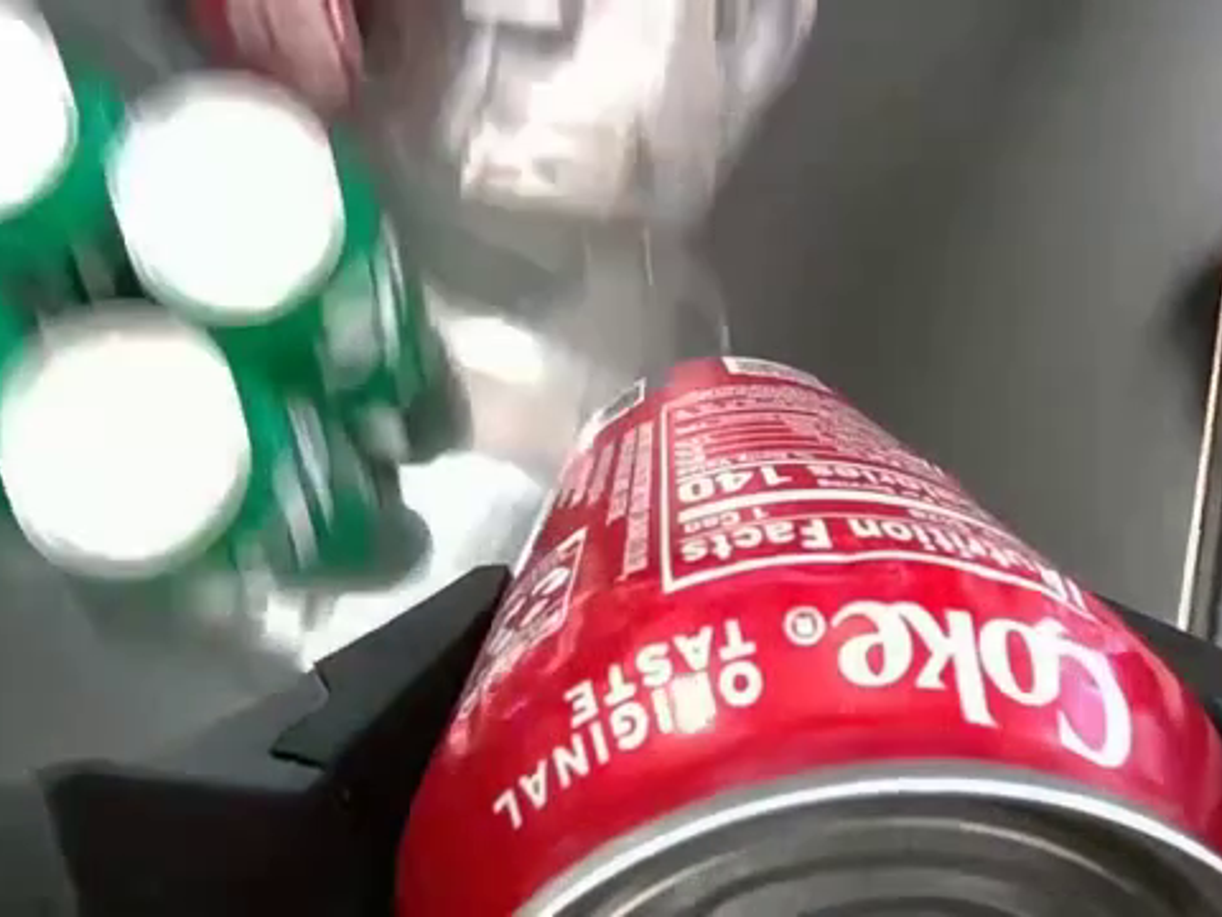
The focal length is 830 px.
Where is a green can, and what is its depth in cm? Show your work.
Position in the image: (174, 469)
Endpoints: (182, 323), (186, 568)
Size in pixels = √((186 − 182)² + (568 − 323)²) = 245 px
Physical size ≈ 5.8 cm
Depth = focal length × physical size ÷ size in pixels = 830 × 5.8 ÷ 245 = 19.6 cm
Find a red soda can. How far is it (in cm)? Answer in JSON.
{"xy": [813, 711], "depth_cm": 5.1}
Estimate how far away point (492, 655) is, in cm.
7.3
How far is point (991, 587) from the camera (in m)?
0.060
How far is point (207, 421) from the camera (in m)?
0.189
